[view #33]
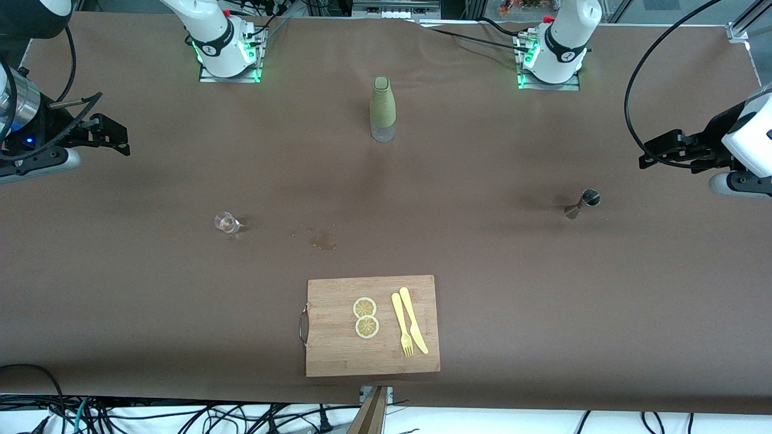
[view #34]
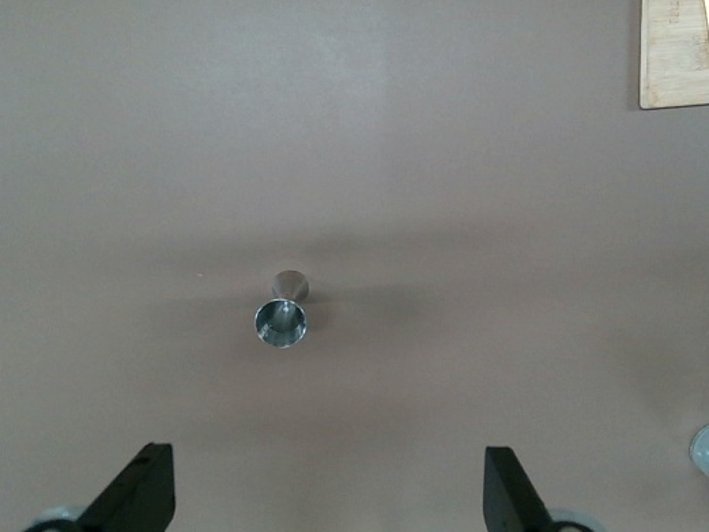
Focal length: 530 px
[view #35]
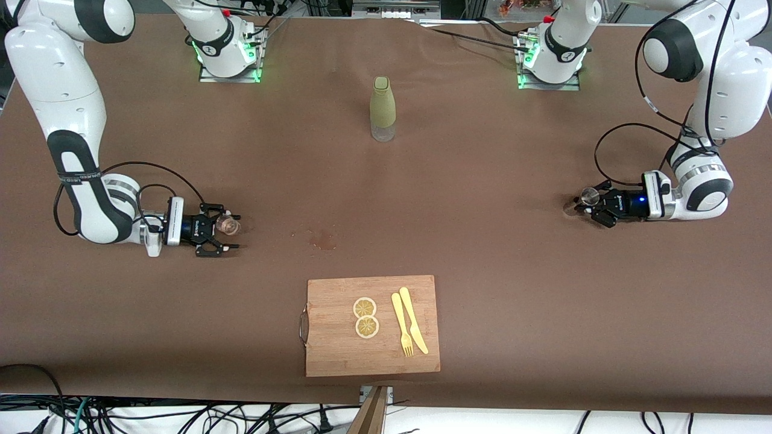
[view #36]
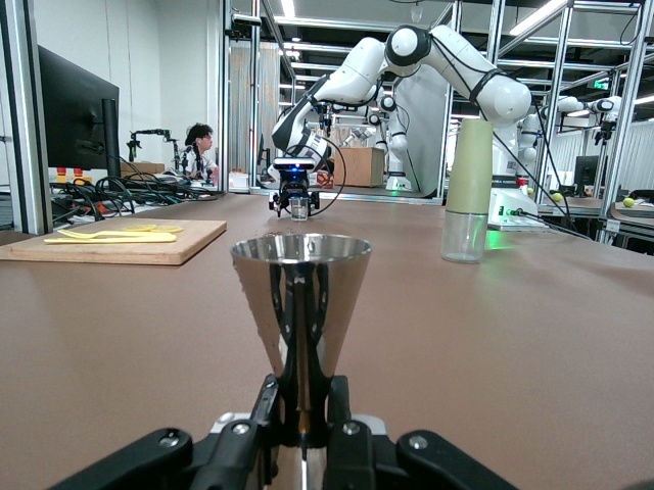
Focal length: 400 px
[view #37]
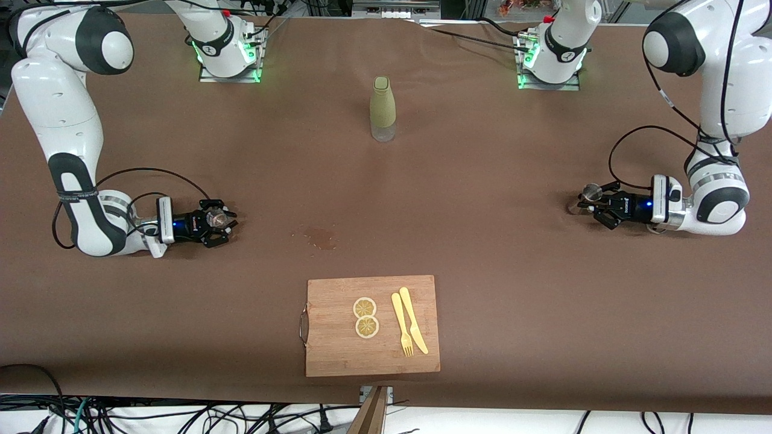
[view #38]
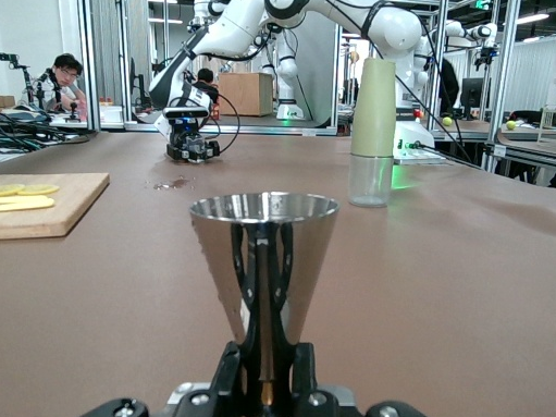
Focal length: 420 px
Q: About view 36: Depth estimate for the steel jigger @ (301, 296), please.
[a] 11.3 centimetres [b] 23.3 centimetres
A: a
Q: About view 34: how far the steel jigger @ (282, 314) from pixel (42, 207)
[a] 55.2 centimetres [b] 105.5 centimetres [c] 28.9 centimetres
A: c
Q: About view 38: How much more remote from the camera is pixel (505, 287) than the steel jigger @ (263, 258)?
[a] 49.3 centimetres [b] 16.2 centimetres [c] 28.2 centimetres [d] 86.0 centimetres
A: c
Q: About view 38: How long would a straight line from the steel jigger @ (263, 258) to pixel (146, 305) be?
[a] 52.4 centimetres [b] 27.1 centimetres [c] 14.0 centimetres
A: b
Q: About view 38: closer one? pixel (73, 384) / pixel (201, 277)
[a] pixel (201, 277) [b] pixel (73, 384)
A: b
